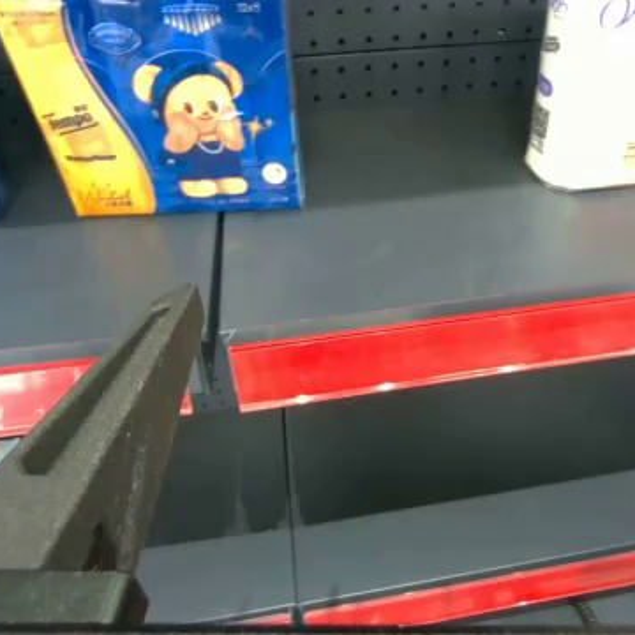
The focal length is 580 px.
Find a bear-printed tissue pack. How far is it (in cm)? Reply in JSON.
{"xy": [156, 76], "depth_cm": 34.5}
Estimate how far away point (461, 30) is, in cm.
52.1
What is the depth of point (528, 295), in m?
0.343
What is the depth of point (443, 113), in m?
0.537
